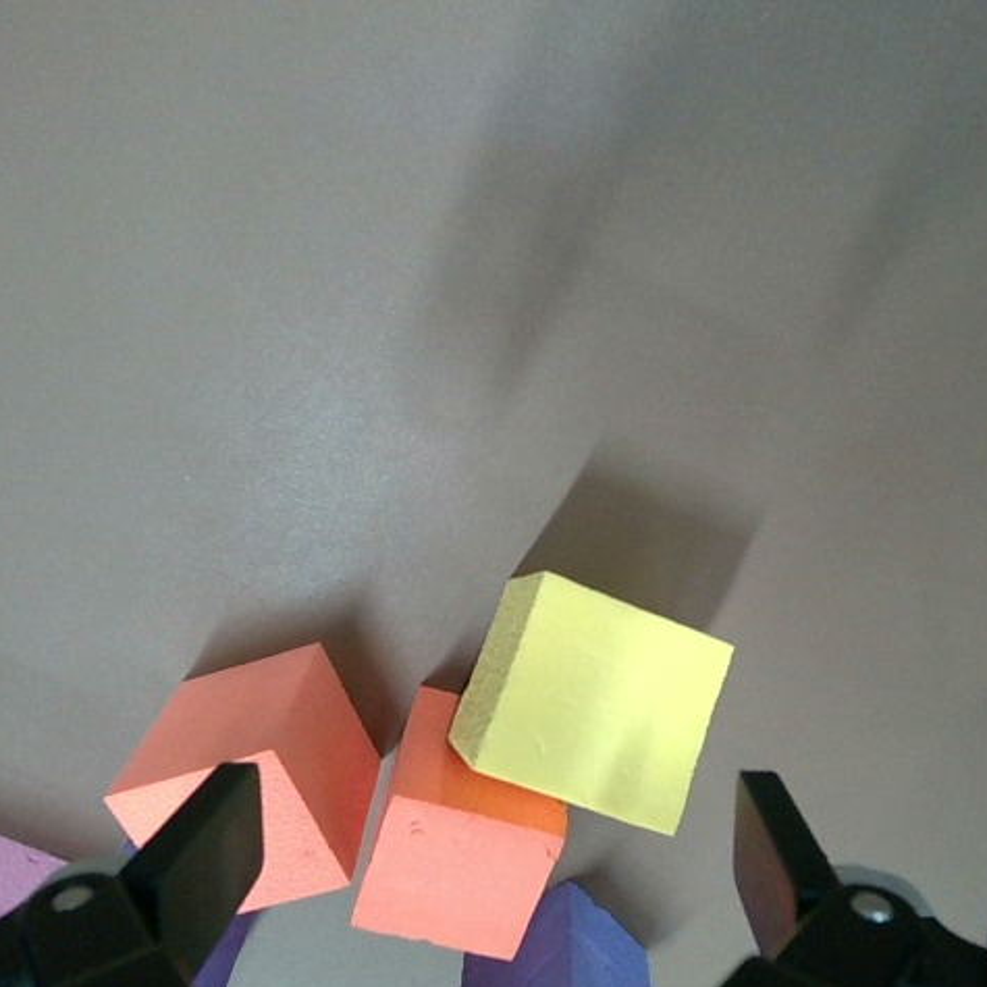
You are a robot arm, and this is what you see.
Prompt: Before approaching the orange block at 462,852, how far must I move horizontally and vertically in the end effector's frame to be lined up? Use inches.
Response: left: 0.8 inches, down: 2.4 inches

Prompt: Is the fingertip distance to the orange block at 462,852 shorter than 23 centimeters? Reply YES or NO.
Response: YES

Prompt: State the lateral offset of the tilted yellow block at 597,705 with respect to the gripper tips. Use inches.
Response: right: 0.9 inches

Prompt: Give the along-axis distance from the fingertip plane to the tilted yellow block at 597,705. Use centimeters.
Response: 7.1 centimeters

